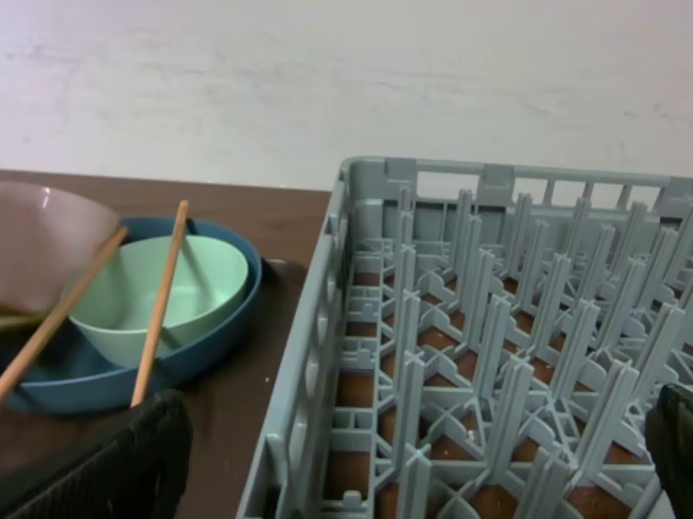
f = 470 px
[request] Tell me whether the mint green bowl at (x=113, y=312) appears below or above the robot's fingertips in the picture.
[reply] Above
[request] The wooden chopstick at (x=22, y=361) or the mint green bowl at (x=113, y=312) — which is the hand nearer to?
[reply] The wooden chopstick
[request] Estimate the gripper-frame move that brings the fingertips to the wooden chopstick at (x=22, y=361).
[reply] 8.1 inches left, 3.2 inches down and 5.0 inches forward
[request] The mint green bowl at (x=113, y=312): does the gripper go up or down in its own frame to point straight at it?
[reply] Down
